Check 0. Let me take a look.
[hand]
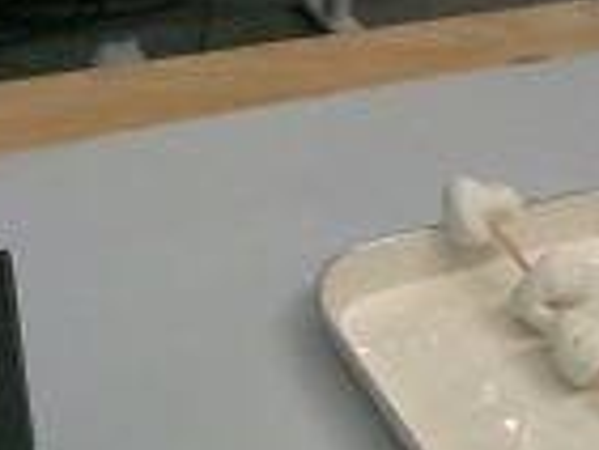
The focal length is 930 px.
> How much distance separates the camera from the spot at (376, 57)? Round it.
51 centimetres.
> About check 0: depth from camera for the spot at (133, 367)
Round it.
29 centimetres.
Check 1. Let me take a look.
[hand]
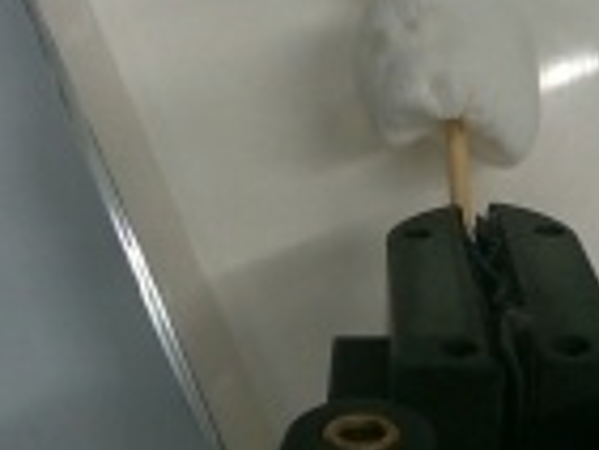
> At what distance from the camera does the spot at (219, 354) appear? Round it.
12 centimetres.
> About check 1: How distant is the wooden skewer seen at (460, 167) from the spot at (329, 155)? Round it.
3 centimetres.
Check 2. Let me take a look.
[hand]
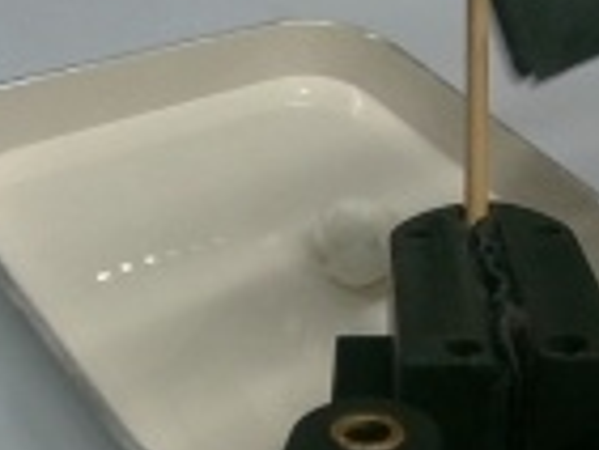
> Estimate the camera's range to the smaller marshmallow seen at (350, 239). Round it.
24 centimetres.
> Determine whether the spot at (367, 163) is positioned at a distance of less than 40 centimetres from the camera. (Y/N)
Y.
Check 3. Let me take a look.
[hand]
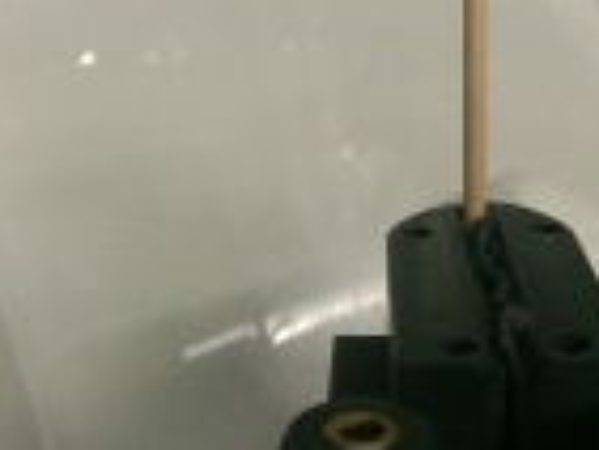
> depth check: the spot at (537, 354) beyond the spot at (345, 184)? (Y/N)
N.
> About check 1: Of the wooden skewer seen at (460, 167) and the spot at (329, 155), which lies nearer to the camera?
The wooden skewer seen at (460, 167).
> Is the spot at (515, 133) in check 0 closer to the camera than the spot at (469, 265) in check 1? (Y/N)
N.
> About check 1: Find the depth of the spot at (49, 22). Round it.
12 centimetres.
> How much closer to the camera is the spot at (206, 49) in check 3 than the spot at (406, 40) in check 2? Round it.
19 centimetres.
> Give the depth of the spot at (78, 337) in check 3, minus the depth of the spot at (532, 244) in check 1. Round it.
3 centimetres.
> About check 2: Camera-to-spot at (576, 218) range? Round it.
26 centimetres.
